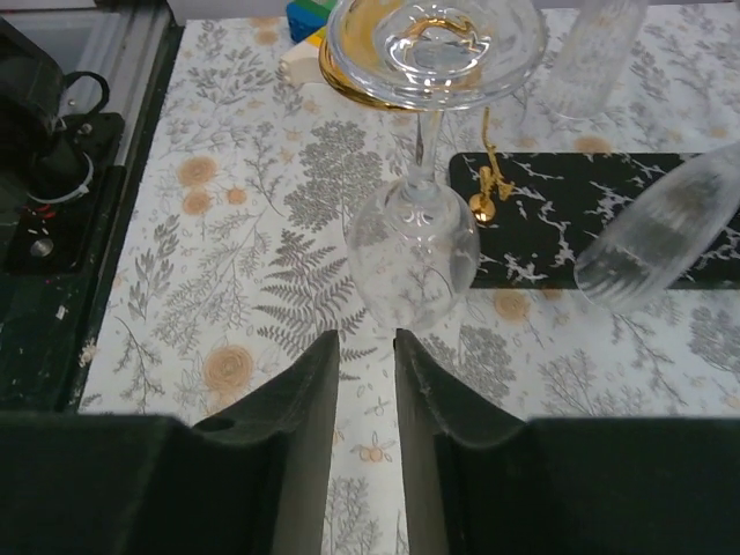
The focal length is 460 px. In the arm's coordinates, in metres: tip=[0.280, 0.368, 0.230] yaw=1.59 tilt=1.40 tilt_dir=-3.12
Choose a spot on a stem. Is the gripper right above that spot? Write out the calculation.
Stem: pixel (420, 187)
Spot straight below the gripper: (367, 454)
Error right in the image ≈ 0.024 m
Error up in the image ≈ 0.085 m
Image right, in the arm's axes = (cos(yaw), sin(yaw)) = (cos(1.59), sin(1.59)) = (-0.019, 1.000)
Image up, in the arm's axes = (-sin(yaw), cos(yaw)) = (-1.000, -0.019)
Move = error right × image right + error up × image up = 0.024 × (-0.019, 1.000) + 0.085 × (-1.000, -0.019) = (-0.085, 0.022) m
Target = tip + move = (0.280, 0.368) + (-0.085, 0.022) = (0.195, 0.390) m
Length of the move = √((-0.085)² + 0.022²) = 0.088 m
Lined up (within 0.02 m)? 0.088 ≥ 0.02, so no
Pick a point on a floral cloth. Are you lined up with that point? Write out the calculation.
Floral cloth: pixel (232, 278)
Spot straight below the gripper: (367, 454)
Error right in the image ≈ -0.120 m
Error up in the image ≈ 0.146 m
Image right, in the arm's axes = (cos(yaw), sin(yaw)) = (cos(1.59), sin(1.59)) = (-0.019, 1.000)
Image up, in the arm's axes = (-sin(yaw), cos(yaw)) = (-1.000, -0.019)
Move = error right × image right + error up × image up = -0.120 × (-0.019, 1.000) + 0.146 × (-1.000, -0.019) = (-0.144, -0.123) m
Target = tip + move = (0.280, 0.368) + (-0.144, -0.123) = (0.136, 0.245) m
Length of the move = √((-0.144)² + (-0.123)²) = 0.189 m
Lined up (within 0.02 m)? 0.189 ≥ 0.02, so no
